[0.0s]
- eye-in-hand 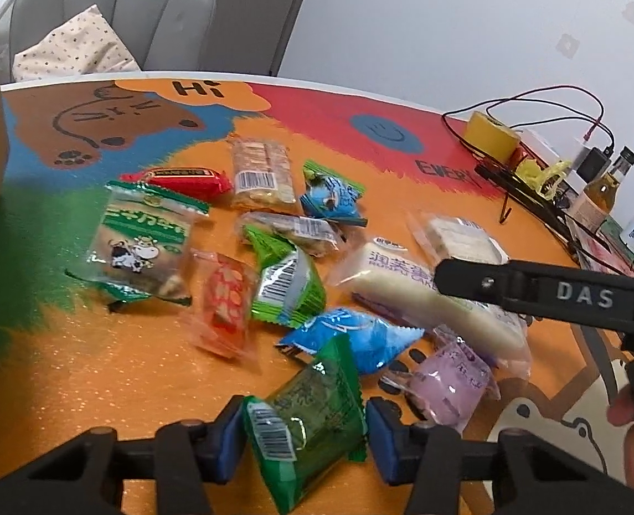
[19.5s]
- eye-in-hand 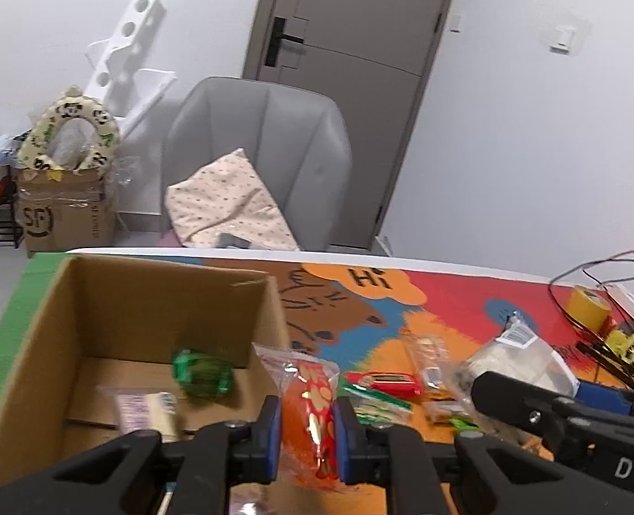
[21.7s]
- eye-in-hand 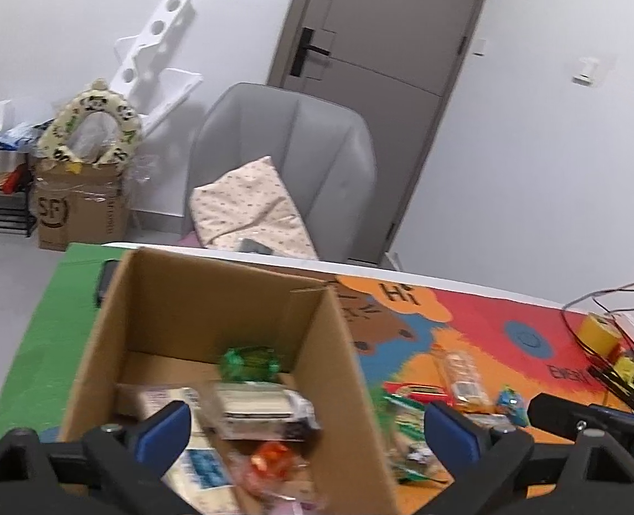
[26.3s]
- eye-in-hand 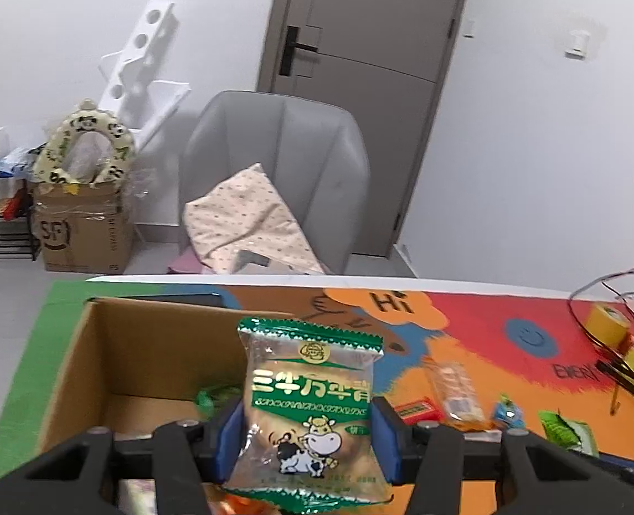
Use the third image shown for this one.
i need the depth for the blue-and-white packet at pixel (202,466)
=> ~8.1 in.
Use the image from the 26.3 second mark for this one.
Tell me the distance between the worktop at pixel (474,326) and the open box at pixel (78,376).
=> ~18.6 in.
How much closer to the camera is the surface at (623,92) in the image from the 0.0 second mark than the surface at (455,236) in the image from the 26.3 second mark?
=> 41.8 in.
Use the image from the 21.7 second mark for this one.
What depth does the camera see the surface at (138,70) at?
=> ~56.6 in.
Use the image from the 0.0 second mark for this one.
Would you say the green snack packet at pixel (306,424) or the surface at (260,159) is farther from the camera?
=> The surface at (260,159).
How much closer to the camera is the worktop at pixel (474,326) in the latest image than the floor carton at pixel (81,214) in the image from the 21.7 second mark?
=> 37.3 in.
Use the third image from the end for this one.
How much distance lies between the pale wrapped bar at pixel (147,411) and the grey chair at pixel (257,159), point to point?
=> ~34.6 in.
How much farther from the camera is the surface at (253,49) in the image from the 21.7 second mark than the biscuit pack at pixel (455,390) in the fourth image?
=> 49.0 in.
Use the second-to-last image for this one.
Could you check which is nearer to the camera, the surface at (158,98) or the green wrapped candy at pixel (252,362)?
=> The green wrapped candy at pixel (252,362).
